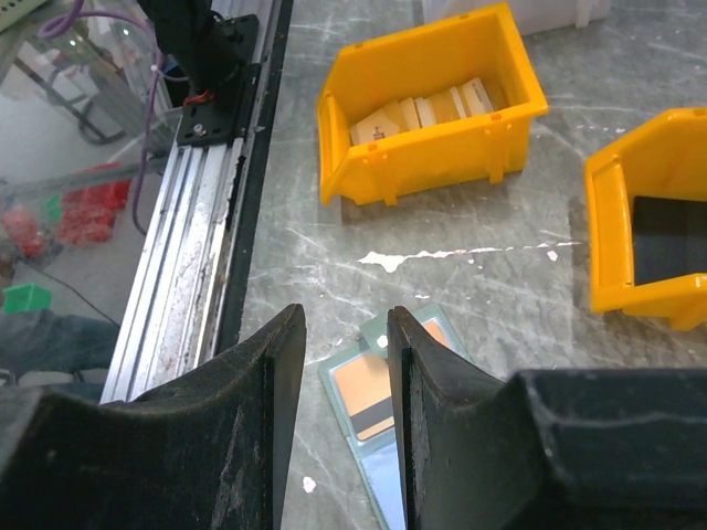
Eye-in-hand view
[request] Which lies at a shorter distance from the camera: the point at column 31, row 27 or the point at column 246, row 377?
[reply] The point at column 246, row 377.
[request] From the camera, how far is the point at column 231, row 36 (cm)? A rough figure will do. Say it as you would aloud.
[reply] Fifty-four centimetres.
[request] So which is further, the point at column 383, row 170 or the point at column 227, row 141?
[reply] The point at column 227, row 141.
[request] Would you say the point at column 383, row 332 sits under 60 centimetres away from the camera? Write 1 for yes and 0 for no.
[reply] 1
[request] Depth of the point at column 473, row 297 from the viewer (cm)? A rough figure will do. Say it as you would aloud.
[reply] Thirty-three centimetres.
[request] Let me check the distance from the point at column 473, row 297 to the point at column 231, row 36. (in cm) A rough figure will do. Say it as you would aloud.
[reply] Forty-five centimetres.
[request] Work out how far the point at column 383, row 332 is from the point at column 227, row 141. (in cm) A rough figure will do. Say it as you would aloud.
[reply] Twenty-nine centimetres.
